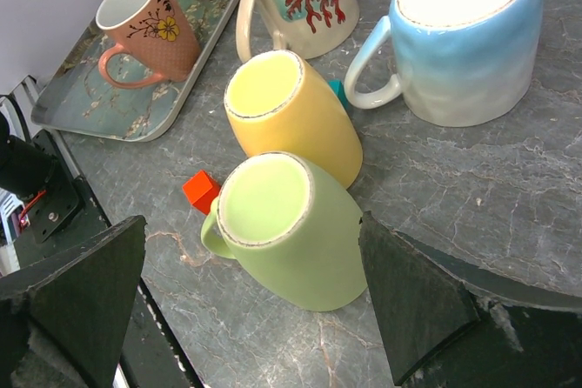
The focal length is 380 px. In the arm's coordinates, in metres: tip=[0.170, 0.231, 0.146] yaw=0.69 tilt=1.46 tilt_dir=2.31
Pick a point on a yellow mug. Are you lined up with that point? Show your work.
Yellow mug: at (286, 116)
Where the gripper would land if it went straight down: (304, 268)
Gap right in the picture ~ 0.003 m
Gap up in the picture ~ 0.087 m
Picture right, in the arm's axes = (cos(yaw), sin(yaw)) = (cos(0.69), sin(0.69)) = (0.771, 0.637)
Picture up, in the arm's axes = (-sin(yaw), cos(yaw)) = (-0.637, 0.771)
Move = gap right * picture right + gap up * picture up = 0.003 * (0.771, 0.637) + 0.087 * (-0.637, 0.771) = (-0.053, 0.069) m
Goal = tip + move = (0.170, 0.231) + (-0.053, 0.069) = (0.117, 0.300) m
Distance to move = sqrt((-0.053)**2 + 0.069**2) = 0.087 m
Lined up (within 0.02 m)? 0.087 >= 0.02, so no
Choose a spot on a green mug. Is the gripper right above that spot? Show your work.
Green mug: at (284, 214)
Where the gripper would land if it went straight down: (304, 268)
Gap right in the picture ~ 0.000 m
Gap up in the picture ~ 0.020 m
Picture right, in the arm's axes = (cos(yaw), sin(yaw)) = (cos(0.69), sin(0.69)) = (0.771, 0.637)
Picture up, in the arm's axes = (-sin(yaw), cos(yaw)) = (-0.637, 0.771)
Move = gap right * picture right + gap up * picture up = 0.000 * (0.771, 0.637) + 0.020 * (-0.637, 0.771) = (-0.013, 0.015) m
Goal = tip + move = (0.170, 0.231) + (-0.013, 0.015) = (0.157, 0.246) m
Distance to move = sqrt((-0.013)**2 + 0.015**2) = 0.01985 m
Lined up (within 0.02 m)? 0.01985 < 0.02, so yes
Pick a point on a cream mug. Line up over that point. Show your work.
Cream mug: at (304, 0)
Where the gripper would land if it went straight down: (304, 268)
Gap right in the picture ~ 0.015 m
Gap up in the picture ~ 0.241 m
Picture right, in the arm's axes = (cos(yaw), sin(yaw)) = (cos(0.69), sin(0.69)) = (0.771, 0.637)
Picture up, in the arm's axes = (-sin(yaw), cos(yaw)) = (-0.637, 0.771)
Move = gap right * picture right + gap up * picture up = 0.015 * (0.771, 0.637) + 0.241 * (-0.637, 0.771) = (-0.142, 0.195) m
Goal = tip + move = (0.170, 0.231) + (-0.142, 0.195) = (0.028, 0.426) m
Distance to move = sqrt((-0.142)**2 + 0.195**2) = 0.241 m
Already lined up (within 0.02 m)? 0.241 >= 0.02, so no
